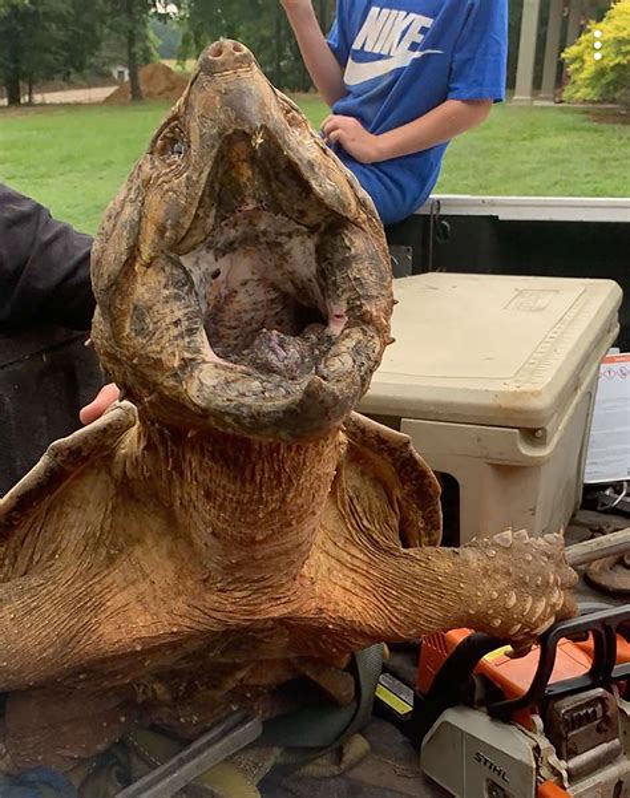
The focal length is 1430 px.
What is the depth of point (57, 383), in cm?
288.8
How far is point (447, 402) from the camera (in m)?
2.602
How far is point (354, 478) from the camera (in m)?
2.393
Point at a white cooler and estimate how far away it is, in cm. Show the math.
Position in the image: (499, 392)
Opposite edges: (493, 275), (504, 527)
Apparent size = √((504 − 493)² + (527 − 275)²) = 252 px
Physical size ≈ 48.0 cm
Distance = focal length × physical size ÷ apparent size = 1430 × 48.0 ÷ 252 = 272.4 cm
